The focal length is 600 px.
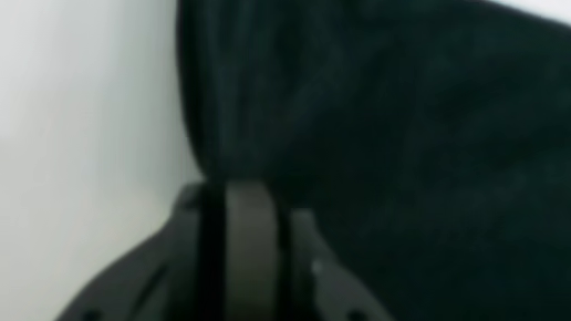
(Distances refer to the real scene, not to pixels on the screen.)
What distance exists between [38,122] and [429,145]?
87 millimetres

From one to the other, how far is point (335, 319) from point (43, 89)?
74 mm

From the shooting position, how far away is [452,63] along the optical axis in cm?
14.8

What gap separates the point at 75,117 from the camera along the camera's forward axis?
0.120 m

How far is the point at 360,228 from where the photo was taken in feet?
0.455

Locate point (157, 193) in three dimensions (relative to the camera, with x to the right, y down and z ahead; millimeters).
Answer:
(-26, 7, 123)

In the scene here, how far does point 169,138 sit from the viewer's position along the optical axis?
0.411 feet

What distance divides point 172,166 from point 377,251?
5.2 cm

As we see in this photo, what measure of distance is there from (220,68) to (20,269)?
0.187ft

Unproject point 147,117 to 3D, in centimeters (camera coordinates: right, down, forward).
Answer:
(-2.9, -0.8, 12.5)

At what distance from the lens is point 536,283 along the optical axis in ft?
0.508

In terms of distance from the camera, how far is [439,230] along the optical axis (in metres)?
0.146

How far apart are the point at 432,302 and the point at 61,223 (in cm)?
8.8

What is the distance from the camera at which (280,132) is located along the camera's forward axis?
0.429ft

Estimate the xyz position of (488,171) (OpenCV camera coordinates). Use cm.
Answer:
(4.8, 0.3, 15.0)

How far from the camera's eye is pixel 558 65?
0.517 feet

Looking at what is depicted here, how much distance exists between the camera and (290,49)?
133mm

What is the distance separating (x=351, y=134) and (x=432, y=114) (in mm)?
21
